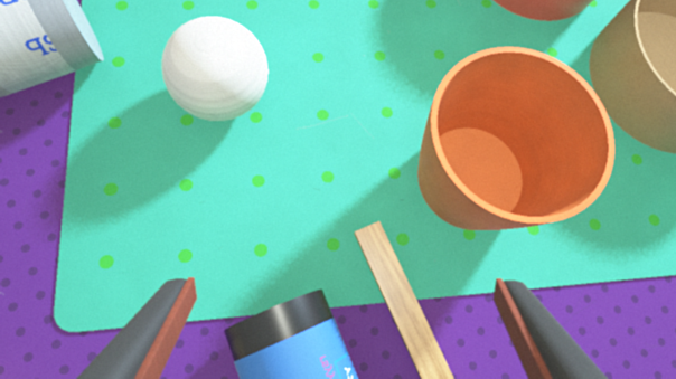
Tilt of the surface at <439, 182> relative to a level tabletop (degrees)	83 deg
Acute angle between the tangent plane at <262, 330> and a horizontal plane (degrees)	16 deg
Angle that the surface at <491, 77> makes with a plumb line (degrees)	8 deg
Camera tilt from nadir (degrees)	17 deg
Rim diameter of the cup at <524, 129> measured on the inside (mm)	84 mm
